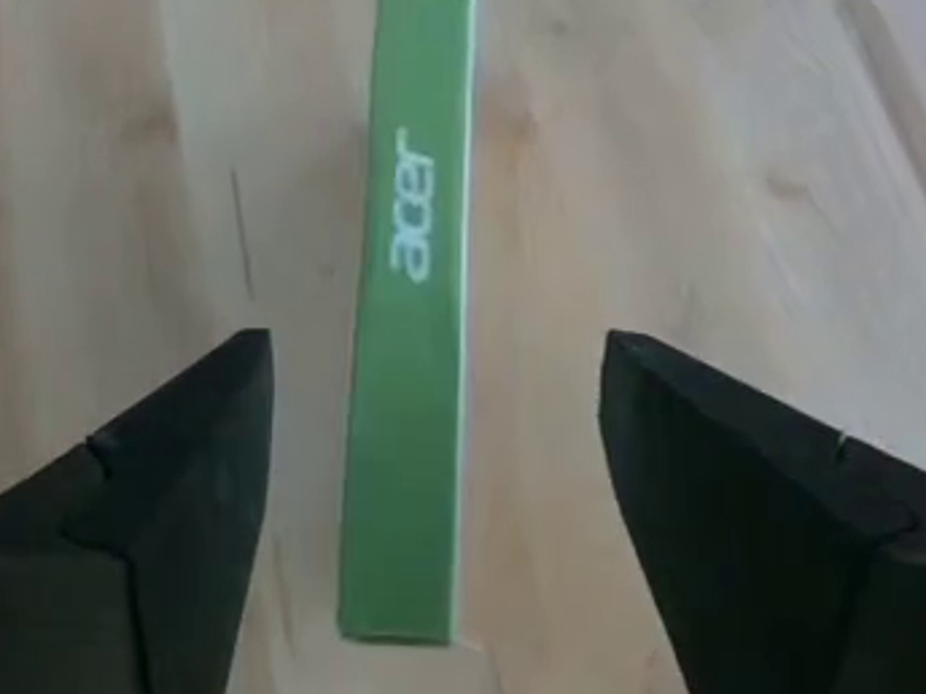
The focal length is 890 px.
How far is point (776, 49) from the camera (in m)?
0.23
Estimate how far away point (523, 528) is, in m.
0.19
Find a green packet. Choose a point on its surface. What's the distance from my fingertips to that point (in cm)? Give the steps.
Where the fingertips would meet: pixel (456, 383), depth ≈ 10.9 cm
Green packet: pixel (407, 375), depth ≈ 12.1 cm
Ahead = object depth - fingertip depth = 12.1 - 10.9 = 1.2 cm
Right of the fingertips ≈ -0.6 cm
Down from the fingertips ≈ 0.1 cm
Distance = sqrt(ahead^2 + right^2 + down^2) = sqrt(1.2^2 + (-0.6)^2 + 0.1^2) = 1.3 cm
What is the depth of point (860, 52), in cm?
23.1
